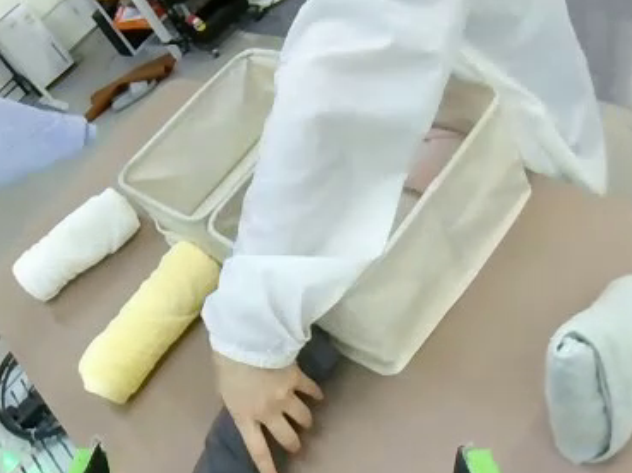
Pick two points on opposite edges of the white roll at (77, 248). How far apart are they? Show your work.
True size ≈ 8.3 cm
Endpoints: (59, 224), (91, 266)
Size in the image = sqrt((91 - 59)^2 + (266 - 224)^2) = 53 px
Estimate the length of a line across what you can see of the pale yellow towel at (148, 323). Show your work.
True size ≈ 7.3 cm
Endpoints: (125, 305), (172, 343)
Size in the image = sqrt((172 - 125)^2 + (343 - 305)^2) = 60 px
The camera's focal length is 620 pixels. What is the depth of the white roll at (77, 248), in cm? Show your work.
Distance = focal length * true size / size in the image = 620 * 8.3 / 53 = 97.1 cm
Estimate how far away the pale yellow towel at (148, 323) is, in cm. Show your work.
Distance = focal length * true size / size in the image = 620 * 7.3 / 60 = 75.4 cm
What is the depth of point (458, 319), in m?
0.611
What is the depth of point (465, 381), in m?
0.570
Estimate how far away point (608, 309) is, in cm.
41.9
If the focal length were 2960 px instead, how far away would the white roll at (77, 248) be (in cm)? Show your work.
Distance = focal length * true size / size in the image = 2960 * 8.3 / 53 = 463.5 cm
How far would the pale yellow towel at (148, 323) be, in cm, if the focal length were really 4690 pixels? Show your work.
Distance = focal length * true size / size in the image = 4690 * 7.3 / 60 = 570.6 cm
